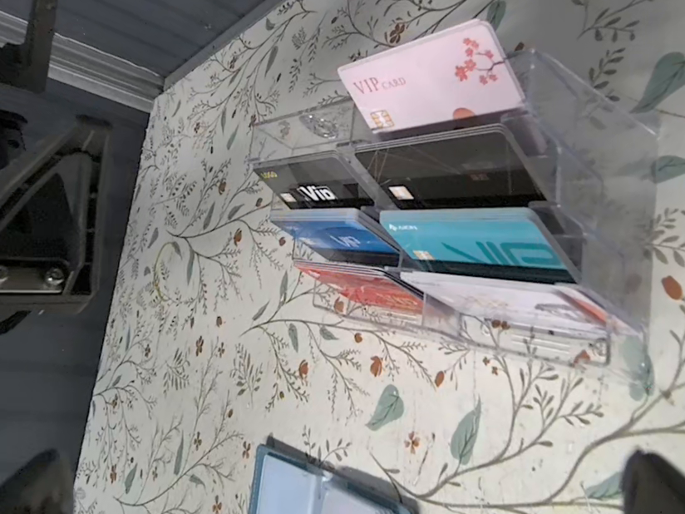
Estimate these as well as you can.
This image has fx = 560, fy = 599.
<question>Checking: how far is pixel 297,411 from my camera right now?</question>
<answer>42.2 cm</answer>
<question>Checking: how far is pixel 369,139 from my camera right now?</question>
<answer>26.4 cm</answer>
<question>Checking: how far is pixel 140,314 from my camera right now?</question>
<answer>69.6 cm</answer>
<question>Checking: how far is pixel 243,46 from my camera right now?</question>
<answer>61.7 cm</answer>
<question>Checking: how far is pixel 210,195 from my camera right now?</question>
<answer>61.0 cm</answer>
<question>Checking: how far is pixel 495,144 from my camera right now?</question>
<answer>20.1 cm</answer>
